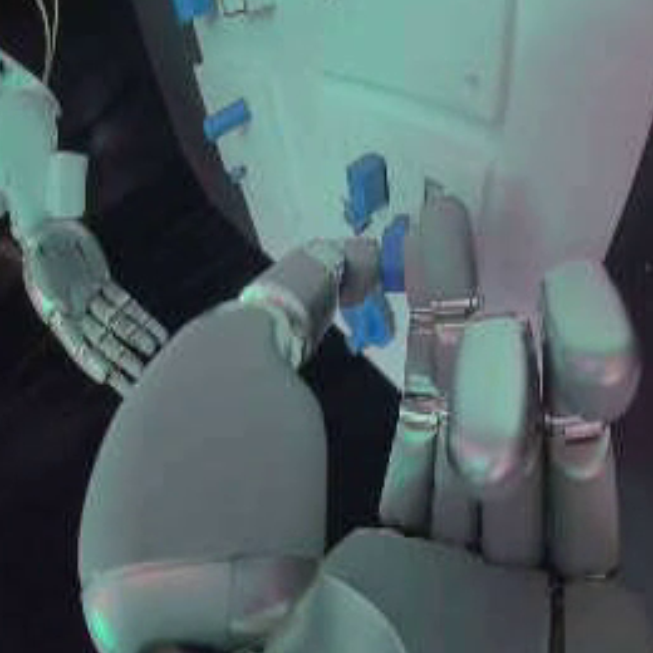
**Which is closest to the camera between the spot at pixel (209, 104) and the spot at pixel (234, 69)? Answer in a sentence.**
Of the spot at pixel (209, 104) and the spot at pixel (234, 69), the camera is closer to the spot at pixel (234, 69).

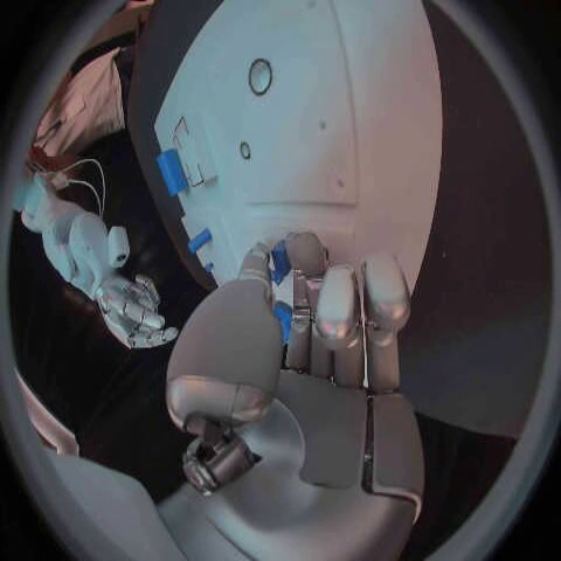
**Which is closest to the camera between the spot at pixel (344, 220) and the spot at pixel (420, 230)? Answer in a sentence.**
Of the spot at pixel (344, 220) and the spot at pixel (420, 230), the camera is closer to the spot at pixel (420, 230).

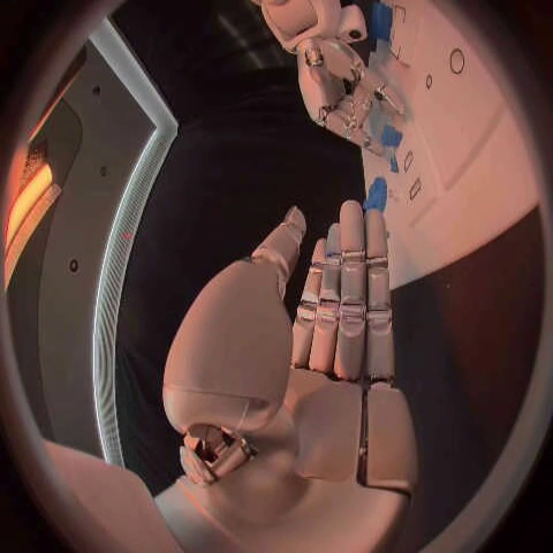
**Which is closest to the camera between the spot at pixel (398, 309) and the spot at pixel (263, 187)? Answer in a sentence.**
Of the spot at pixel (398, 309) and the spot at pixel (263, 187), the camera is closer to the spot at pixel (398, 309).

